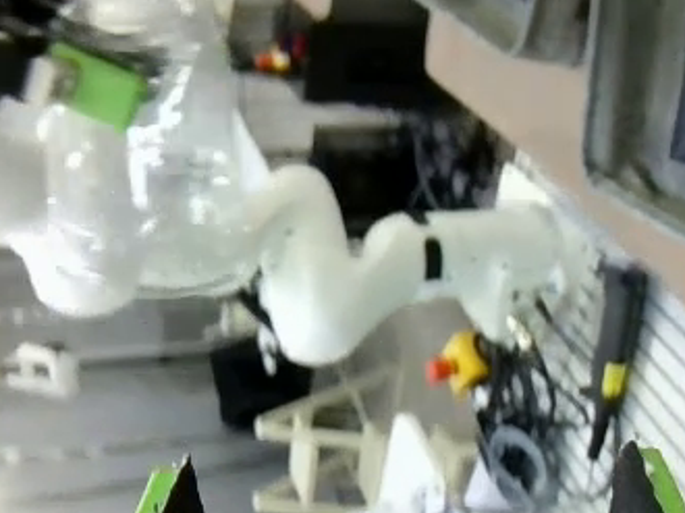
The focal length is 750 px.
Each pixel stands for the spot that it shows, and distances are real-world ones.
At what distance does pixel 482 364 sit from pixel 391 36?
1114mm

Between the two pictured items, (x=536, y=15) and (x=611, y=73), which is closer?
(x=611, y=73)

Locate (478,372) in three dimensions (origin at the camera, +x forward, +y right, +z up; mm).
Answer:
(1151, 210, -180)

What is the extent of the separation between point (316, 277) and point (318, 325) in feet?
0.181

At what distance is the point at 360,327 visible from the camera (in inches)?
35.17

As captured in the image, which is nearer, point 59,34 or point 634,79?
point 59,34

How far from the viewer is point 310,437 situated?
8.018ft

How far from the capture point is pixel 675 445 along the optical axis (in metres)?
0.776

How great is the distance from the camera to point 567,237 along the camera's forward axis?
37.68 inches

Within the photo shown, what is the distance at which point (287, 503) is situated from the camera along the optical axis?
2.556m

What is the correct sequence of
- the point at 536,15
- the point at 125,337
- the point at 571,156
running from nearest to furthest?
1. the point at 536,15
2. the point at 571,156
3. the point at 125,337

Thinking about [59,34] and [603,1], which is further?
[603,1]

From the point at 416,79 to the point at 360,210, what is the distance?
1.092 m

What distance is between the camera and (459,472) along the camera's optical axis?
119.1 cm

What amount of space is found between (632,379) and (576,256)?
6.94 inches

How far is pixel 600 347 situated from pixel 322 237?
14.09 inches

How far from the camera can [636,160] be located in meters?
0.599

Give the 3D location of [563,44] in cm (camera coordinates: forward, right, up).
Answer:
(65.7, 20.2, 19.5)

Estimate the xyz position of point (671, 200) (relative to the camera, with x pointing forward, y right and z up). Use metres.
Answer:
(0.574, 0.267, 0.047)

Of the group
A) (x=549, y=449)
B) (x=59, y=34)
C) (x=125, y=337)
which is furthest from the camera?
(x=125, y=337)

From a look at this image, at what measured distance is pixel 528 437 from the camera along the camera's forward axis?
1.029 metres

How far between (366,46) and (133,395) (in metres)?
2.583

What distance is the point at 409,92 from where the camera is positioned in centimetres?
207.4
